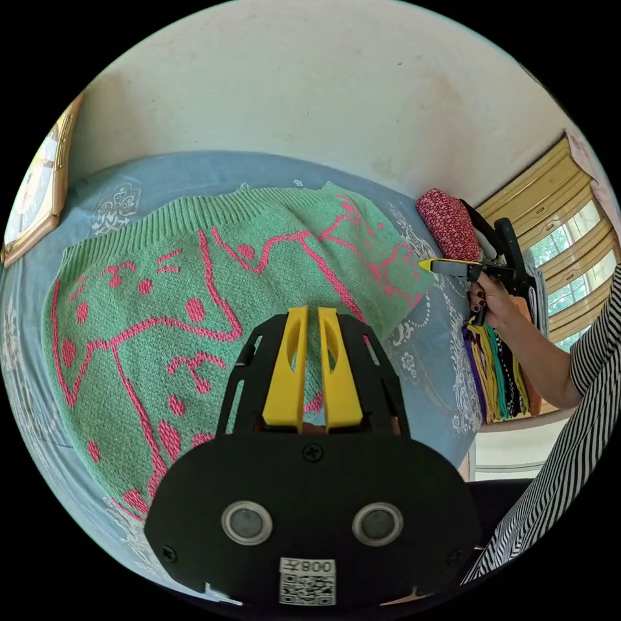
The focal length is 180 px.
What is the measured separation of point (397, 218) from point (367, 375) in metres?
0.642

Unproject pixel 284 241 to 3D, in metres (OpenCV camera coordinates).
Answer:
(-0.037, -0.101, 0.232)

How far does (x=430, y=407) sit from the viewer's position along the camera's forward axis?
1.005 feet

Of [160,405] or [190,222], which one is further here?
[190,222]

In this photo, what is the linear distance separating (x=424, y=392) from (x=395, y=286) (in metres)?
0.226

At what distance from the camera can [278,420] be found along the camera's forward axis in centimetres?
6.2

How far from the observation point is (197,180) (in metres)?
0.250

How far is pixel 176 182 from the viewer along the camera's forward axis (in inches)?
9.04

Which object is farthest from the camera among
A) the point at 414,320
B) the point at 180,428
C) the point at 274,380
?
the point at 414,320

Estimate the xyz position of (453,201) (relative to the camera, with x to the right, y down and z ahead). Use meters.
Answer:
(0.635, -0.518, 0.570)

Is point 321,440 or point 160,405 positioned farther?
point 160,405

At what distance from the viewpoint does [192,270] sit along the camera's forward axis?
0.570 feet

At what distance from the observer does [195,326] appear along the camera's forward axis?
159 mm

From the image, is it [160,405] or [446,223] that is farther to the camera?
[446,223]

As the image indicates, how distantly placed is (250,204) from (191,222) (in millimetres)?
95

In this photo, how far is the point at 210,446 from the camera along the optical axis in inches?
1.79

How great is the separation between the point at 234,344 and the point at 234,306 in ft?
0.131

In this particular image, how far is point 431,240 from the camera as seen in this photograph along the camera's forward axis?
622 mm

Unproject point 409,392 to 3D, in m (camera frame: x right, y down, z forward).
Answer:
(0.175, 0.139, 0.284)

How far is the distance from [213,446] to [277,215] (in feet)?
0.905

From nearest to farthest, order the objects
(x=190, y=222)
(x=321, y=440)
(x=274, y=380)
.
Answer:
(x=321, y=440)
(x=274, y=380)
(x=190, y=222)

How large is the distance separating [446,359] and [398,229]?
0.407 meters

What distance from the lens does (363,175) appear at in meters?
0.548
